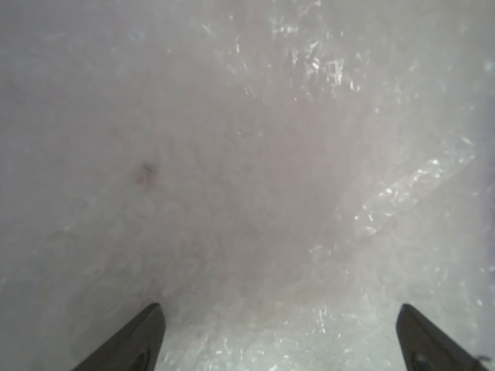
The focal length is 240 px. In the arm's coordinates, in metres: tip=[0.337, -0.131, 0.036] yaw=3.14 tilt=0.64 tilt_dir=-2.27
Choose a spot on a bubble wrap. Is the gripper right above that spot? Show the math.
Bubble wrap: at (281, 143)
Where the gripper would land: (244, 290)
Gap right in the image ≈ 0.019 m
Gap up in the image ≈ 0.062 m
Image right, in the arm's axes = (cos(yaw), sin(yaw)) = (cos(3.14), sin(3.14)) = (-1.000, 0.002)
Image up, in the arm's axes = (-sin(yaw), cos(yaw)) = (-0.002, -1.000)
Move = gap right · image right + gap up · image up = 0.019 · (-1.000, 0.002) + 0.062 · (-0.002, -1.000) = (-0.019, -0.062) m
Goal = tip + move = (0.337, -0.131) + (-0.019, -0.062) = (0.318, -0.193) m
Length of the move = √((-0.019)² + (-0.062)²) = 0.065 m
Lined up (within 0.02 m)? 0.065 ≥ 0.02, so no
